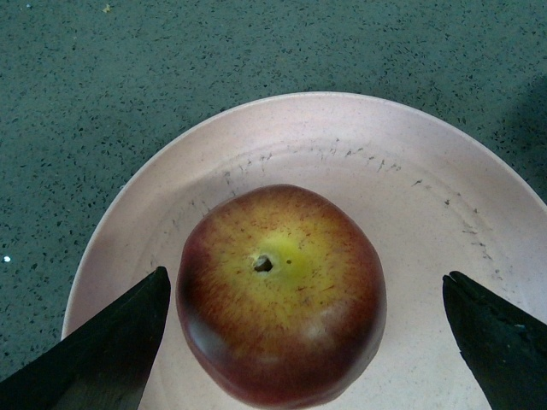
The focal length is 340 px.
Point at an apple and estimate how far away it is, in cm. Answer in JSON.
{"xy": [282, 285], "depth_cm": 9.8}
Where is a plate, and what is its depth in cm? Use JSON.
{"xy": [439, 205], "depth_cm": 17.9}
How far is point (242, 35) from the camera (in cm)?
23.3
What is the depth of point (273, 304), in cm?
9.5
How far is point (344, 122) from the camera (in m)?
0.185
